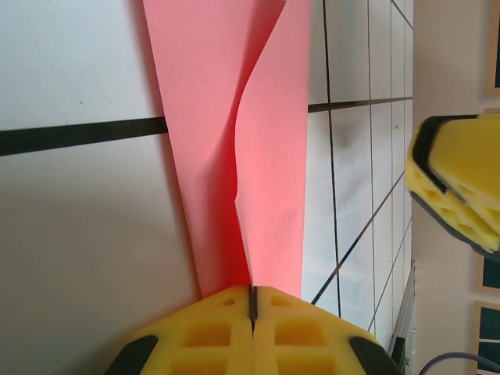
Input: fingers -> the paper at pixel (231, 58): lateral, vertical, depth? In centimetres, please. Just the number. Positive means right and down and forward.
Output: (-0.7, -6.6, +3.3)
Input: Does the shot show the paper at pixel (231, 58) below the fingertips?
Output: no
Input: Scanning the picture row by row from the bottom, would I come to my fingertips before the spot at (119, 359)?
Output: no
